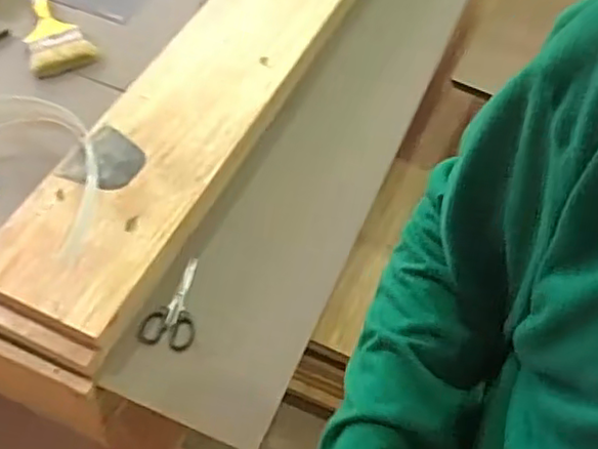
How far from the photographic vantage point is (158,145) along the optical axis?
0.992m

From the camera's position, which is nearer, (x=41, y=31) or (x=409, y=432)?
(x=409, y=432)

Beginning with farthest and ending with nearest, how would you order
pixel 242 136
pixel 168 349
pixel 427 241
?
pixel 242 136
pixel 168 349
pixel 427 241

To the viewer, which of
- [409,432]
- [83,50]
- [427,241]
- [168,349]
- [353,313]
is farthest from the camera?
[353,313]

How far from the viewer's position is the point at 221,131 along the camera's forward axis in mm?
1037

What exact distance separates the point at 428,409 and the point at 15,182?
0.856 metres

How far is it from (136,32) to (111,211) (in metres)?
0.500

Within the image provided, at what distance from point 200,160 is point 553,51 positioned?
79.9 cm

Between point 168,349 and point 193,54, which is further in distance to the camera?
point 193,54

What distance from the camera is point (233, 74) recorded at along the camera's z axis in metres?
1.107

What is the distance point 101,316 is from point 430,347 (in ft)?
1.833

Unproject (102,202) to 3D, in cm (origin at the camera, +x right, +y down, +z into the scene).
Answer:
(-27.4, -3.2, 93.4)

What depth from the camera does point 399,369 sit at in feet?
1.211

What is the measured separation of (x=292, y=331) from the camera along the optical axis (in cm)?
95.8

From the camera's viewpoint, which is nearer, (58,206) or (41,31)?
(58,206)

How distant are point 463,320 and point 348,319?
1018mm

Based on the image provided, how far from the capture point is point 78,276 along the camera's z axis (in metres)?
0.848

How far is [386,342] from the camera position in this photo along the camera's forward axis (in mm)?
379

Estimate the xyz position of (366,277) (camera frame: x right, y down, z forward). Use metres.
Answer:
(0.146, 0.111, 1.413)

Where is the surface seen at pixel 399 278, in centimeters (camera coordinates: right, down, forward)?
(6.2, 3.2, 40.3)

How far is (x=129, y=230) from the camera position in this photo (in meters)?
0.907

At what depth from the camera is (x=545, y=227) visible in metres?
0.251

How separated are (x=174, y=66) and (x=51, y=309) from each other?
17.81 inches
